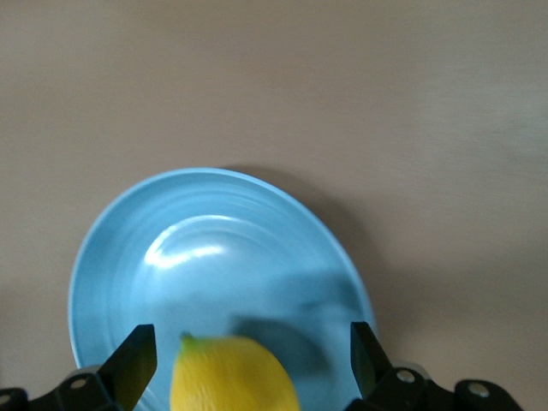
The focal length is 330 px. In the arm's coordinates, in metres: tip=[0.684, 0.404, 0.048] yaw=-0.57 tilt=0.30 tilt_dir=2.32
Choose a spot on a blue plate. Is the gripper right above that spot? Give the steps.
Blue plate: pixel (202, 252)
Where the gripper would land: (277, 301)
Error right in the image ≈ -0.051 m
Error up in the image ≈ 0.028 m
Image right, in the arm's axes = (cos(yaw), sin(yaw)) = (cos(-0.57), sin(-0.57)) = (0.842, -0.540)
Image up, in the arm's axes = (-sin(yaw), cos(yaw)) = (0.540, 0.842)
Move = error right × image right + error up × image up = -0.051 × (0.842, -0.540) + 0.028 × (0.540, 0.842) = (-0.028, 0.051) m
New position = tip + move = (0.684, 0.404) + (-0.028, 0.051) = (0.656, 0.455) m
Length of the move = √((-0.028)² + 0.051²) = 0.058 m
Lined up (within 0.02 m)? 0.058 ≥ 0.02, so no
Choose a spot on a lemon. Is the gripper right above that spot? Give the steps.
Lemon: pixel (223, 372)
Where the gripper would land: (277, 301)
Error right in the image ≈ -0.011 m
Error up in the image ≈ -0.019 m
Image right, in the arm's axes = (cos(yaw), sin(yaw)) = (cos(-0.57), sin(-0.57)) = (0.842, -0.540)
Image up, in the arm's axes = (-sin(yaw), cos(yaw)) = (0.540, 0.842)
Move = error right × image right + error up × image up = -0.011 × (0.842, -0.540) + (-0.019) × (0.540, 0.842) = (-0.020, -0.010) m
New position = tip + move = (0.684, 0.404) + (-0.020, -0.010) = (0.664, 0.394) m
Length of the move = √((-0.020)² + (-0.010)²) = 0.022 m
Lined up (within 0.02 m)? 0.022 ≥ 0.02, so no
